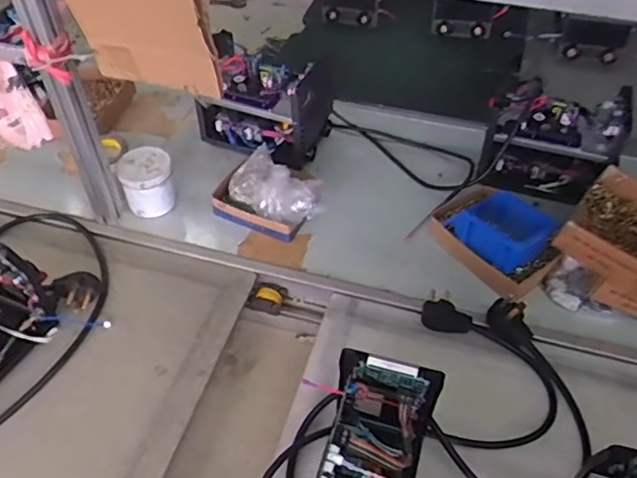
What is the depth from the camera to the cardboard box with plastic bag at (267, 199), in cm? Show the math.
Edges: (233, 170), (310, 219)
Actual size across the line of sight ≈ 16.9 cm
Size in pixels = √((310 − 233)² + (219 − 170)²) = 91 px
Focal length ≈ 610 px
Distance from the camera = focal length × actual size / size in pixels = 610 × 16.9 / 91 = 113.3 cm
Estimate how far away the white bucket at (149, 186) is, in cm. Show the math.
Edges: (145, 146), (145, 218)
Actual size across the line of sight ≈ 13.3 cm
Size in pixels = 218 − 146 = 72 px
Distance from the camera = focal length × actual size / size in pixels = 610 × 13.3 / 72 = 112.7 cm
